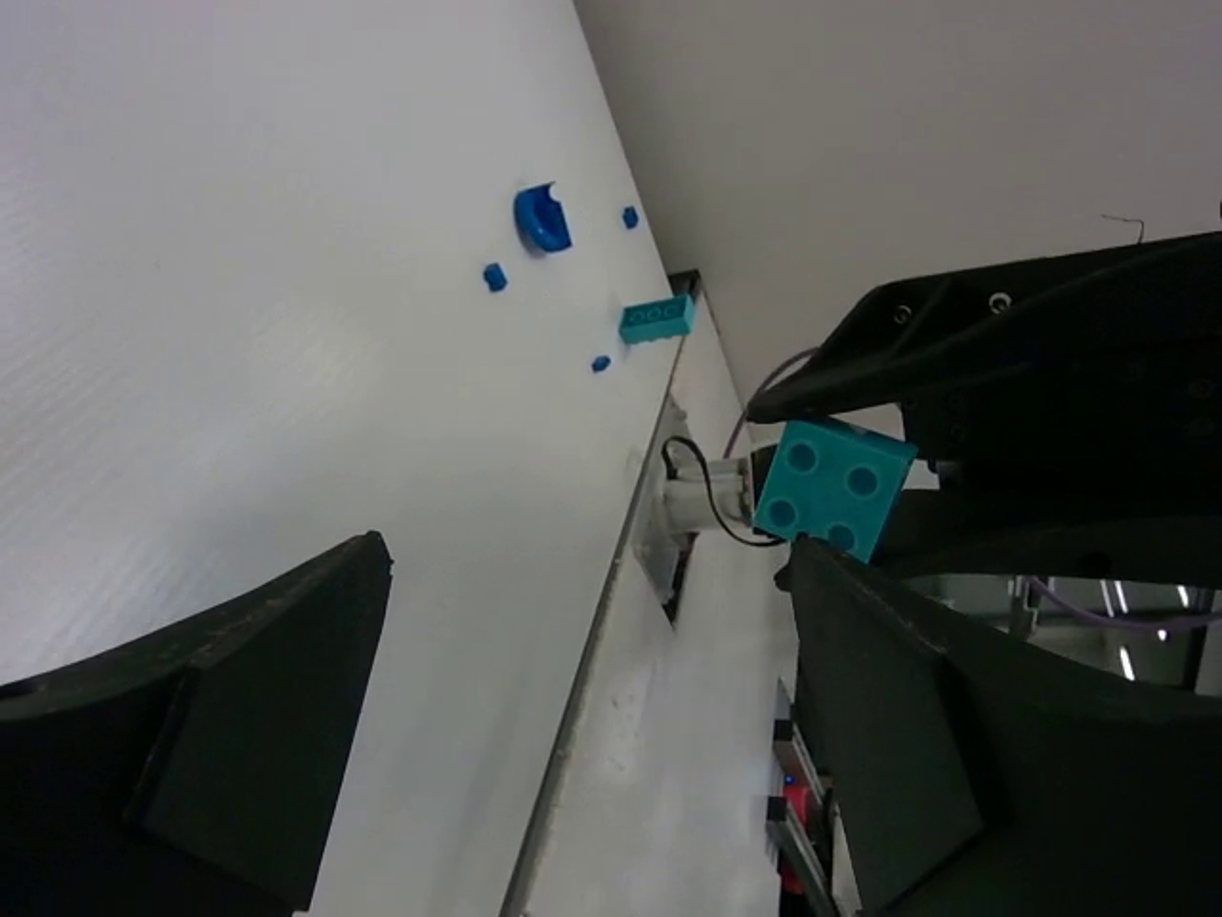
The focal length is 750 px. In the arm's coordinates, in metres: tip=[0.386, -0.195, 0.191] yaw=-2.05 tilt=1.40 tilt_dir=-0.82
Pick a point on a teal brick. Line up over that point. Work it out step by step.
Teal brick: pixel (833, 486)
Spot straight below the gripper: (63, 610)
Gap right in the picture ≈ 0.058 m
Gap up in the picture ≈ 0.023 m
Picture right, in the arm's axes = (cos(yaw), sin(yaw)) = (cos(-2.05), sin(-2.05)) = (-0.461, -0.887)
Picture up, in the arm's axes = (-sin(yaw), cos(yaw)) = (0.887, -0.461)
Move = gap right × picture right + gap up × picture up = 0.058 × (-0.461, -0.887) + 0.023 × (0.887, -0.461) = (-0.006, -0.062) m
New position = tip + move = (0.386, -0.195) + (-0.006, -0.062) = (0.380, -0.257) m
Distance to move = √((-0.006)² + (-0.062)²) = 0.062 m
Already lined up (within 0.02 m)? 0.062 ≥ 0.02, so no
